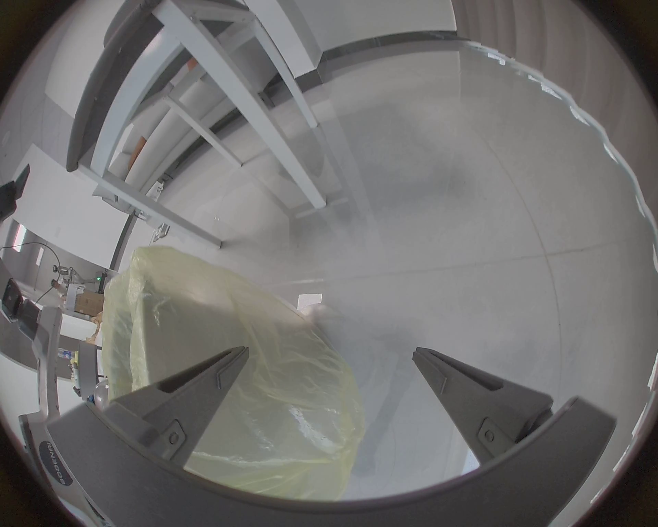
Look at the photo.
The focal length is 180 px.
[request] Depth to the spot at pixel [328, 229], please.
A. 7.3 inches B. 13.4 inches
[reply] B.
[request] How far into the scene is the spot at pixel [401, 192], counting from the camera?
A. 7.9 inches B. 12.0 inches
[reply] B.
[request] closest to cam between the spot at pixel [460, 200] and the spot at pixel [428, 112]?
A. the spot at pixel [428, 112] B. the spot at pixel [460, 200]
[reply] B.
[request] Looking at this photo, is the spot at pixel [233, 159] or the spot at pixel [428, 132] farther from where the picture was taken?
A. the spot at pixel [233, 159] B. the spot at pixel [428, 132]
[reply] A.
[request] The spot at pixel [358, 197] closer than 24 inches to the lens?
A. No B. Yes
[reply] B.
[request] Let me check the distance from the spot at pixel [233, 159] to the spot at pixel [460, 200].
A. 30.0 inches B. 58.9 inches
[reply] A.
